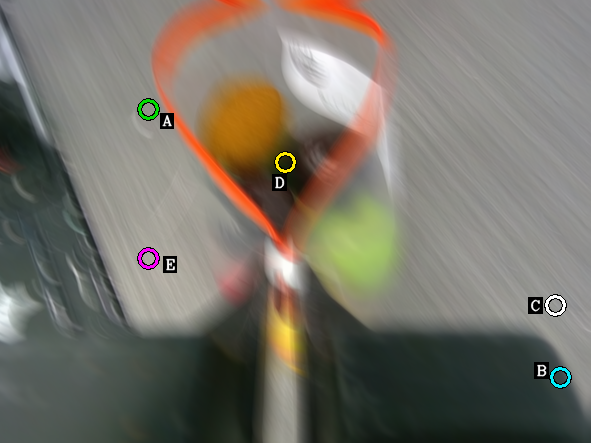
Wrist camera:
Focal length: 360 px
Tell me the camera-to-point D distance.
Roughly 26.8 centimeters.
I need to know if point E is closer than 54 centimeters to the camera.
yes
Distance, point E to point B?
roughly 40.8 centimeters
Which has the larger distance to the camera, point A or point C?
I'd go with point A.
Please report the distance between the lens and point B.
Maybe 3.1 centimeters.
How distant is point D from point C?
It's about 30.7 centimeters.
